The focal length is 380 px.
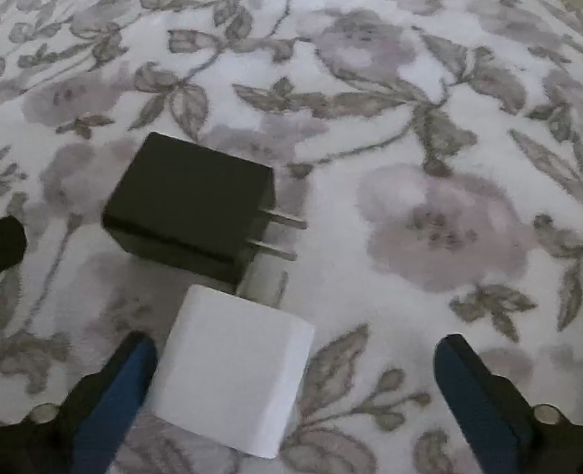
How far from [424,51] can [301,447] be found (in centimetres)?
19.9

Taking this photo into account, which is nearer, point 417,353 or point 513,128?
point 417,353

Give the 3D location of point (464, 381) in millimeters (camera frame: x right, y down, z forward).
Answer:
(45, 38, 87)

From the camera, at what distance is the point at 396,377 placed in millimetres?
119

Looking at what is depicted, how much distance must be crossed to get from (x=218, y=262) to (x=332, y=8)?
7.18 inches

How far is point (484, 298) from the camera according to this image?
0.128 meters

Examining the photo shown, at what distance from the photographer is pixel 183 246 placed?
117mm

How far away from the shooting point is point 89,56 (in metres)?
0.203

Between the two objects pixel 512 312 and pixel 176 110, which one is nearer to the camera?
pixel 512 312

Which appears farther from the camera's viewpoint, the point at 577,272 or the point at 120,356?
the point at 577,272

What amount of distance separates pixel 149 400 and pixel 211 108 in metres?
0.133

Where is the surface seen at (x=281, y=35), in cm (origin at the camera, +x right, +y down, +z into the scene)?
(-0.6, -11.5, 19.4)

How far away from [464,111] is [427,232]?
0.239ft

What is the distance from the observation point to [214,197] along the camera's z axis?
122mm

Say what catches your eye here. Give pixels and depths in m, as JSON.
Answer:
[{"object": "white charger", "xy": [234, 386], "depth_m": 0.096}]

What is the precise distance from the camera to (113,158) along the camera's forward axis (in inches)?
6.41

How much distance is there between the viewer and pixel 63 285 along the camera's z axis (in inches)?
5.40

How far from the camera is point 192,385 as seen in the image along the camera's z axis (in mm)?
97
